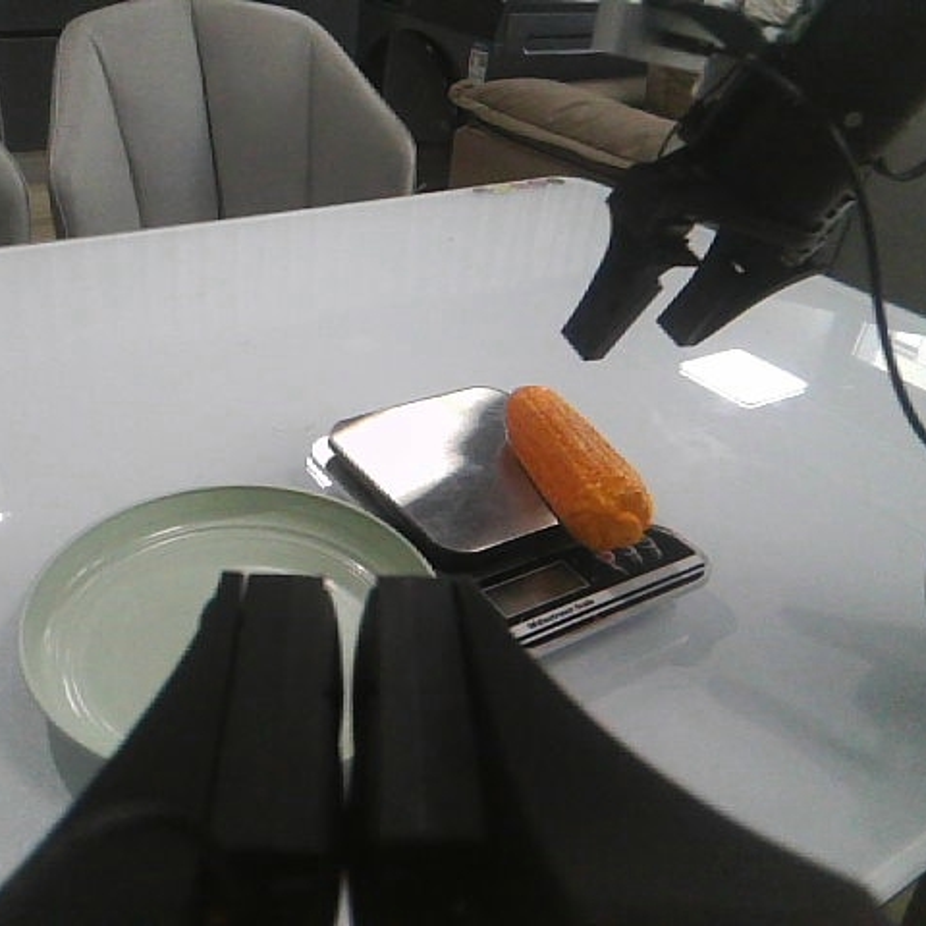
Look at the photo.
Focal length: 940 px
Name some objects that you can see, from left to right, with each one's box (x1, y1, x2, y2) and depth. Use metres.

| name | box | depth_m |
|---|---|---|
| light green plate | [19, 486, 432, 756] | 0.455 |
| gray chair | [48, 0, 415, 237] | 1.217 |
| silver kitchen scale | [309, 388, 706, 654] | 0.540 |
| orange carrot | [505, 386, 652, 550] | 0.469 |

